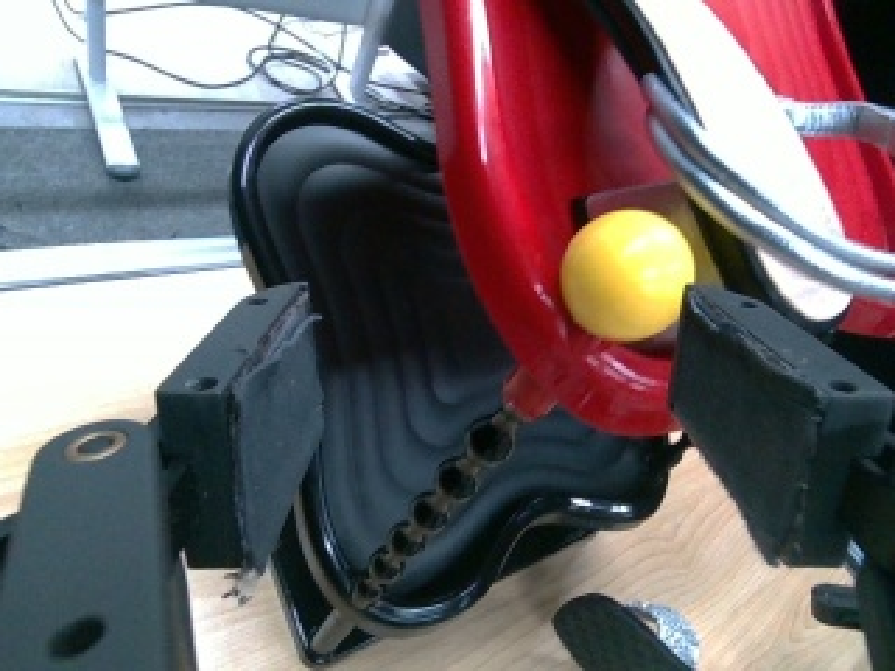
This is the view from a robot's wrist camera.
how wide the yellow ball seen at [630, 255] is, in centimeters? It's about 3.0 cm across.
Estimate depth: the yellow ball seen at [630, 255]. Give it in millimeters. About 138 mm from the camera.
